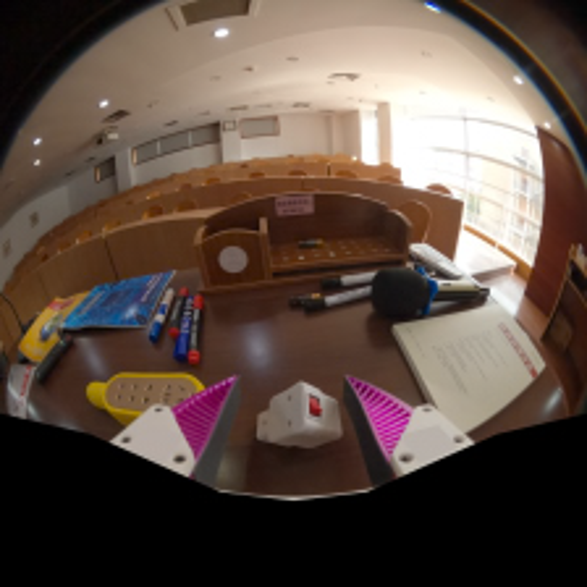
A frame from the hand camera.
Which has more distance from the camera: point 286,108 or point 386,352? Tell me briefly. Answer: Point 286,108 is more distant.
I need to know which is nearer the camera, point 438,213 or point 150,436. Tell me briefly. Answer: Point 150,436.
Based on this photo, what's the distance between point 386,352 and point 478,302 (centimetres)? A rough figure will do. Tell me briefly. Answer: Just about 24 cm.
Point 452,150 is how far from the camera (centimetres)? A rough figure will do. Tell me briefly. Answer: The camera is 309 cm from point 452,150.
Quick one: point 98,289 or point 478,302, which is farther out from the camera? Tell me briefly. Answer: That's point 98,289.
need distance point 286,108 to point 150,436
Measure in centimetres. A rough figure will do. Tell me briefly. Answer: Looks like 675 cm.
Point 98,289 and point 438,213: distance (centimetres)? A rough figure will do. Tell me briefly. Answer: Somewhere around 255 cm.
